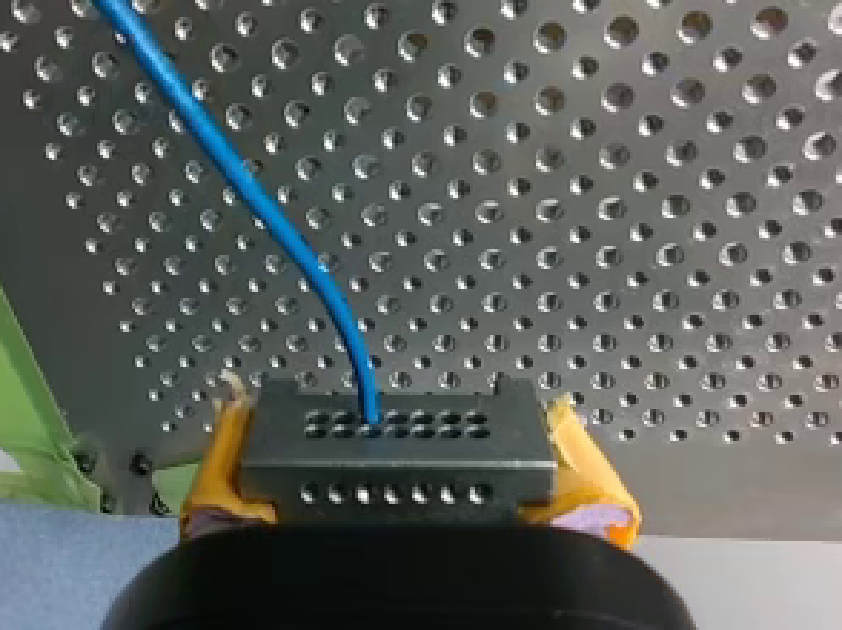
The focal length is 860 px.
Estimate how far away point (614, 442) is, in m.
0.359
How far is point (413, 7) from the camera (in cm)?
25.3
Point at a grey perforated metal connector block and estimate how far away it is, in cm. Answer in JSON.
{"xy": [453, 462], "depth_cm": 11.0}
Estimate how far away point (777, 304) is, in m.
0.305
